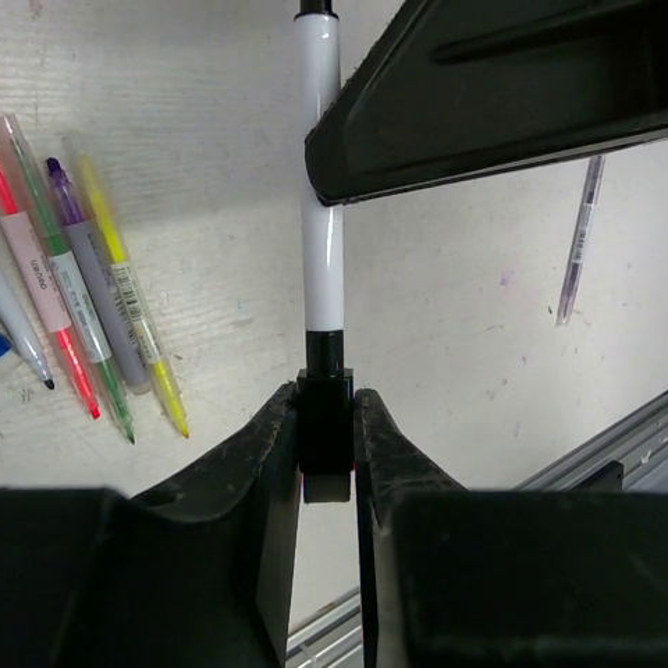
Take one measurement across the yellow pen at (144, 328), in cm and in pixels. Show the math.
Real size ≈ 14.4 cm
Edge pixels: (71, 136), (186, 438)
Size in pixels = √((186 − 71)² + (438 − 136)²) = 323 px
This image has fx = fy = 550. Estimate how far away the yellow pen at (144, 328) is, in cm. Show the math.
Distance from the camera = focal length × real size / size in pixels = 550 × 14.4 / 323 = 24.5 cm
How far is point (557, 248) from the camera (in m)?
0.434
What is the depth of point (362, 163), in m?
0.111
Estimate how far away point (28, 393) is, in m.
0.229
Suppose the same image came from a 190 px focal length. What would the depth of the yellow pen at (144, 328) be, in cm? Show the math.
Distance from the camera = focal length × real size / size in pixels = 190 × 14.4 / 323 = 8.5 cm
